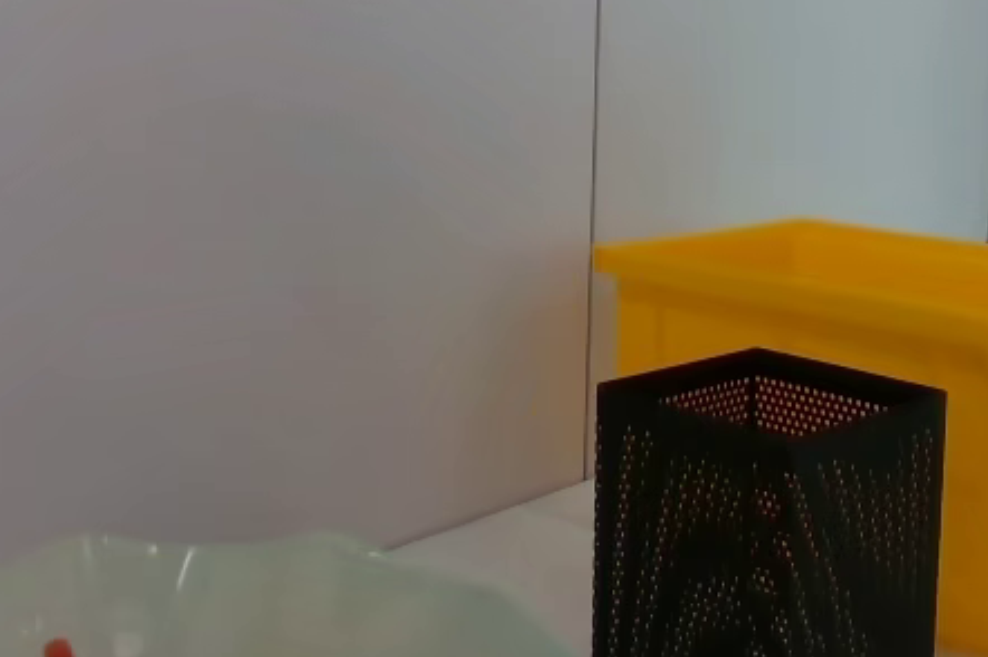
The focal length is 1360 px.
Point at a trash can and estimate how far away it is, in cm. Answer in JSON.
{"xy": [971, 394], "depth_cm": 43.8}
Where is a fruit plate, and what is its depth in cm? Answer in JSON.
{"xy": [302, 640], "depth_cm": 38.2}
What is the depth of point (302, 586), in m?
0.387
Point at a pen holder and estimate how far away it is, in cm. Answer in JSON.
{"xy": [765, 562], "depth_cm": 33.9}
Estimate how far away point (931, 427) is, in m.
0.371
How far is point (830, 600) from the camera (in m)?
0.348
